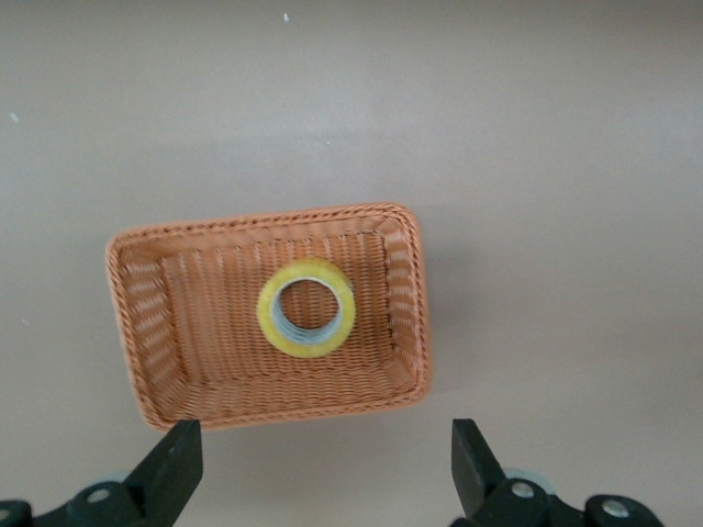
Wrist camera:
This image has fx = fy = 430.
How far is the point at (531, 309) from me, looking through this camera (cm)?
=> 56.2
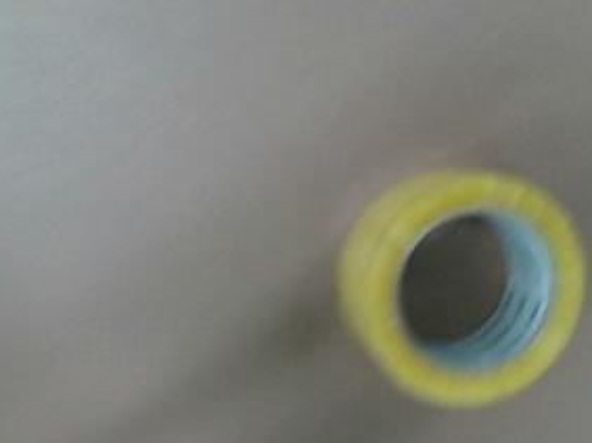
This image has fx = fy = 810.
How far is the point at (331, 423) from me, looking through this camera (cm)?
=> 43.0
